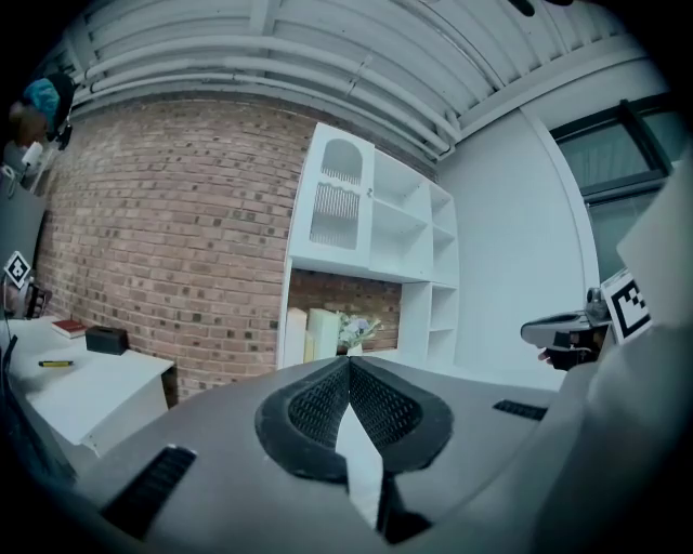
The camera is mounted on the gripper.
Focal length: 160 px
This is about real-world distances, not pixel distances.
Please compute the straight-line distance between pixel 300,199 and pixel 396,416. ~60.4 centimeters
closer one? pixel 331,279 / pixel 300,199 pixel 300,199
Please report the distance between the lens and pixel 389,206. ~71.7 centimeters
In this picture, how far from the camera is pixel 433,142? ~109.3 centimeters
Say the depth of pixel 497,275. ~92.7 centimeters
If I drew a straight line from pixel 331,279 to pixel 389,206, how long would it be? ~48.0 centimeters
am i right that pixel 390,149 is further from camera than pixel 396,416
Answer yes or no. yes
